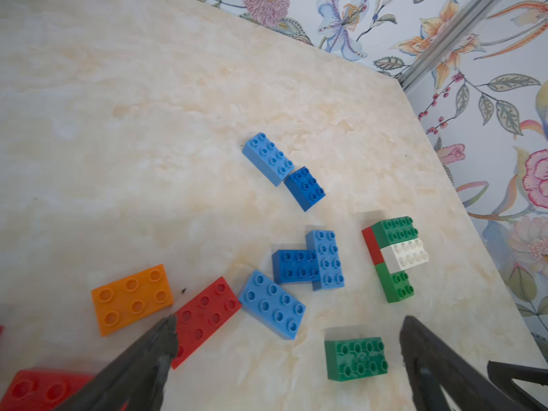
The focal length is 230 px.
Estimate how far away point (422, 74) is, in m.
0.657
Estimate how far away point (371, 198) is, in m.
0.375
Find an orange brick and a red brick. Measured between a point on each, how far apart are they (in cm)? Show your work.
Orange brick: pixel (132, 299), depth ~ 17.0 cm
Red brick: pixel (205, 320), depth ~ 18.4 cm
Difference across the image ~ 5.3 cm
Depth difference = 18.4 - 17.0 = 1.4 cm
Straight-line distance = sqrt(difference across the image**2 + depth difference**2) = sqrt(5.3**2 + 1.4**2) = 5.5 cm
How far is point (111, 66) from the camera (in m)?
0.265
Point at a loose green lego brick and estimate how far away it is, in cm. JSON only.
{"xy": [357, 359], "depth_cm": 22.6}
